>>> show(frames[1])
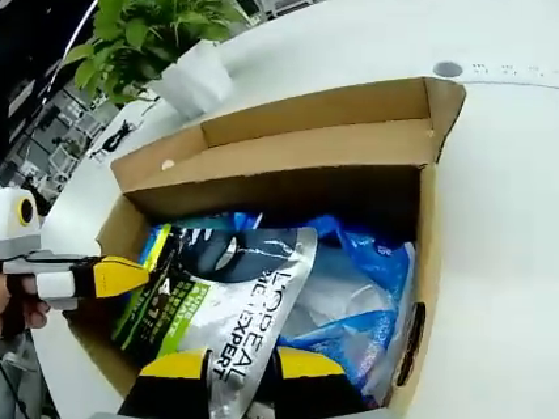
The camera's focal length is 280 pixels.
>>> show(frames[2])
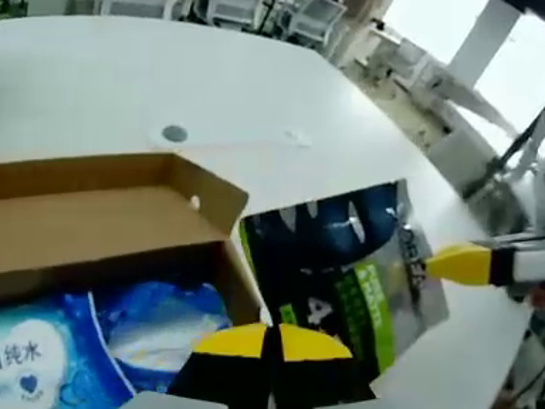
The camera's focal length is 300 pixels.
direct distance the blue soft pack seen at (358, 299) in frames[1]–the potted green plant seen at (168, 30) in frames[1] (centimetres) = 50
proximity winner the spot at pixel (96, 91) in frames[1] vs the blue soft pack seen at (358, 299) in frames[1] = blue soft pack seen at (358, 299) in frames[1]
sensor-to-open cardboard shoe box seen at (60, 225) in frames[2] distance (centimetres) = 21
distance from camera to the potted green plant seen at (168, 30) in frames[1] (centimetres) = 39
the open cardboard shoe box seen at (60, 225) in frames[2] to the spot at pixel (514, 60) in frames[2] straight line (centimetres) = 483
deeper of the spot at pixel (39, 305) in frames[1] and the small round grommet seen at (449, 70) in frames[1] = small round grommet seen at (449, 70) in frames[1]
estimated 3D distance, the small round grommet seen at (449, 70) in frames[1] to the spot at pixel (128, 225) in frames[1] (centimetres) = 43
